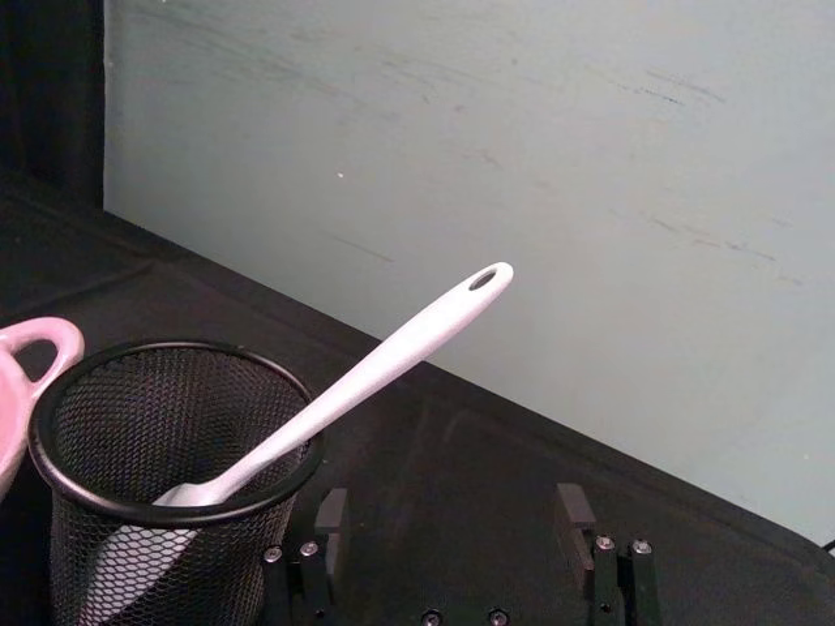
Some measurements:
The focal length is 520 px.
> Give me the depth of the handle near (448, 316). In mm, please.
About 168 mm.
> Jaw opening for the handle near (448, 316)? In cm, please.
About 1.1 cm.
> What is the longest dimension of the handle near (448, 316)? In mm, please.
About 129 mm.
